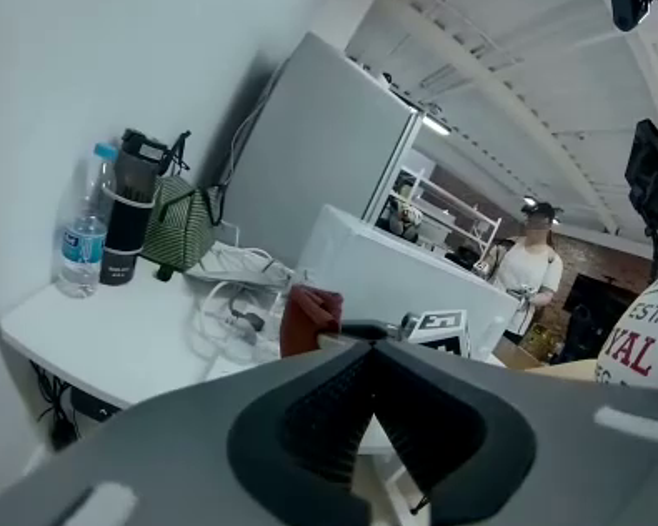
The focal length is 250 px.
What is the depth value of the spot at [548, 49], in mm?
1086 millimeters
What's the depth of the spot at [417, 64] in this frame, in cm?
228.4 centimeters
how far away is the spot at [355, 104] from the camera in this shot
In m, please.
0.763 meters
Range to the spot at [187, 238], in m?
0.513 meters
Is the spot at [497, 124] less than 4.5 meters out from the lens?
yes
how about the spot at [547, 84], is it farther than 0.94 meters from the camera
yes
